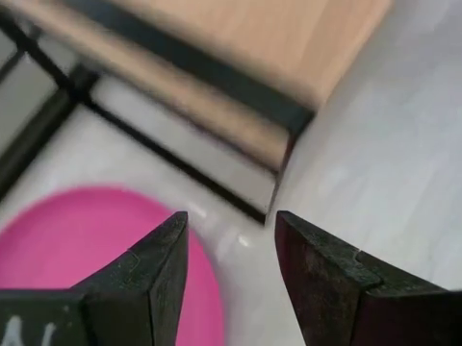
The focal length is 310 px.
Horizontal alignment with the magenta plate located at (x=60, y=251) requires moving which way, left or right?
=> left
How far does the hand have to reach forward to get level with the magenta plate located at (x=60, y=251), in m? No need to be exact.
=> roughly 0.12 metres
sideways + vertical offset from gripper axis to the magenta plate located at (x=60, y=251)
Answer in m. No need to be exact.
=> left: 0.13 metres, down: 0.09 metres
